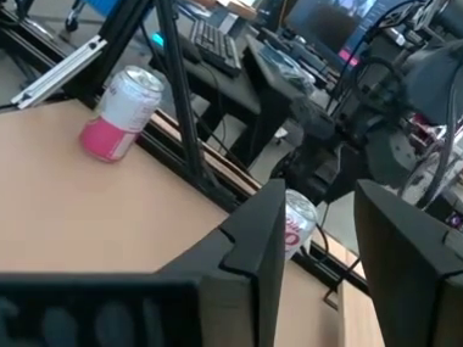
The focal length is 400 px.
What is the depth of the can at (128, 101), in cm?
51.8
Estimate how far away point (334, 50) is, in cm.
118.9
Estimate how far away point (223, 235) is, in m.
0.071
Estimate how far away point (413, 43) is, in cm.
43.4
